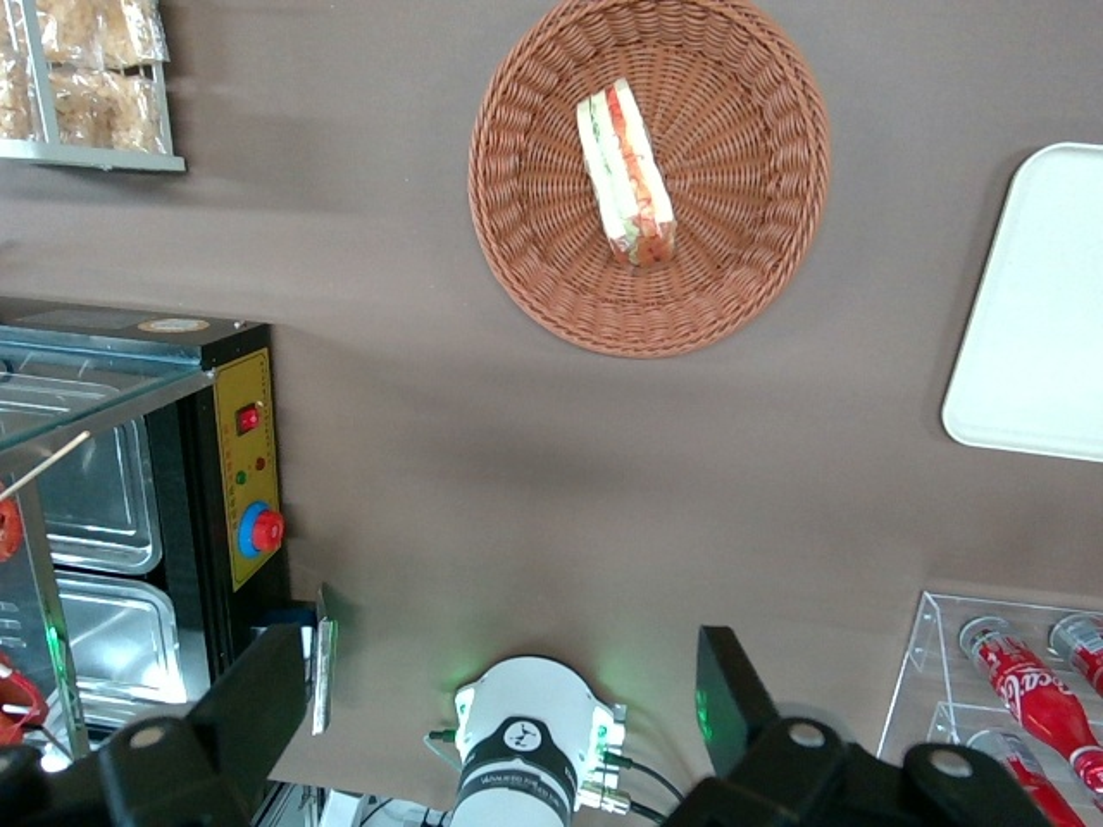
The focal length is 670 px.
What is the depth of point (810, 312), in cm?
61.5
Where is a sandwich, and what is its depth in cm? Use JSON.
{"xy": [624, 173], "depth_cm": 50.7}
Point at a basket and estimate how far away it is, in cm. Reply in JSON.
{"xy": [519, 242], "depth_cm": 60.4}
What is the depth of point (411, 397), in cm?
69.4
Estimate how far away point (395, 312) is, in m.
0.67
